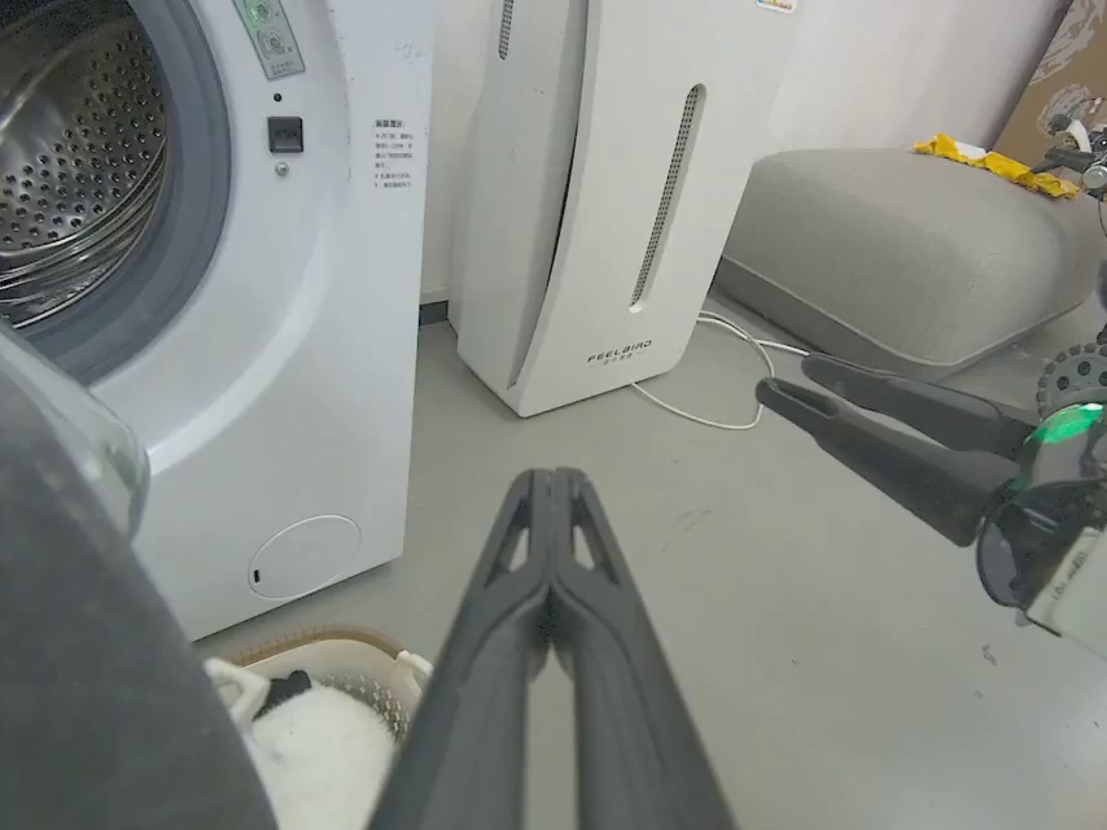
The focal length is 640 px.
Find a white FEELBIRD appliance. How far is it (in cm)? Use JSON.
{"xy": [629, 86], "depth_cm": 70.9}
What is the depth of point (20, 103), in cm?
57.3
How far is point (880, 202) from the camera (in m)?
1.25
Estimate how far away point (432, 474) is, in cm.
88.4
